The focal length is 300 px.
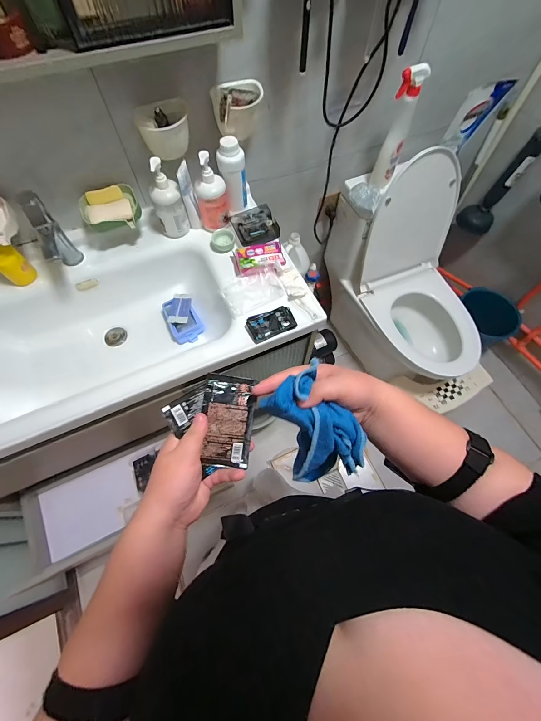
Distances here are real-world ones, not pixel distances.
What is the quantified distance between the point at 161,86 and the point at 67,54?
0.706 feet

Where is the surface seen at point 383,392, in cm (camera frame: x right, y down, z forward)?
(12.4, 3.6, 33.2)

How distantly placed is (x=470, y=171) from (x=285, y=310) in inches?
44.15

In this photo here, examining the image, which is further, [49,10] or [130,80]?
[130,80]

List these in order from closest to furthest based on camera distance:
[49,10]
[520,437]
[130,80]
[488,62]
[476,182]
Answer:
1. [49,10]
2. [130,80]
3. [488,62]
4. [476,182]
5. [520,437]

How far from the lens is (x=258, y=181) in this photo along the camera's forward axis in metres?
0.889

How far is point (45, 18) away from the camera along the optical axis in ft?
1.516

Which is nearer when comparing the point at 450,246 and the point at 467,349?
the point at 467,349

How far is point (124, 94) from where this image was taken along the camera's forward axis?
2.039 ft

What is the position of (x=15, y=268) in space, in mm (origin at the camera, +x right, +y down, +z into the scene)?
(-602, -218, 714)

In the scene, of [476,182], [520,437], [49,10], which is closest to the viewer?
[49,10]

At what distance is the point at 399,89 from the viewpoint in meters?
0.750

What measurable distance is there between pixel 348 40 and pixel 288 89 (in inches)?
5.91

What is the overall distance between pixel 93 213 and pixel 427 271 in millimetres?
1152

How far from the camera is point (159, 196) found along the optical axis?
0.723 metres

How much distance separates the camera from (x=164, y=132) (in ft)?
2.071

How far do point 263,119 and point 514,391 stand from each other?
169.6 centimetres

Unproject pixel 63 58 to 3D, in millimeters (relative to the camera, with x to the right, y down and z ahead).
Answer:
(-320, -468, 469)

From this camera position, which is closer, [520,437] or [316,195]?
[316,195]

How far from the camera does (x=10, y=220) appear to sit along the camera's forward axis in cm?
65.1

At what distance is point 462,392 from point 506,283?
0.518 metres

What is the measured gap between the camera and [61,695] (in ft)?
0.773

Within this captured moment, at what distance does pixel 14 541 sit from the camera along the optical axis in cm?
89.1
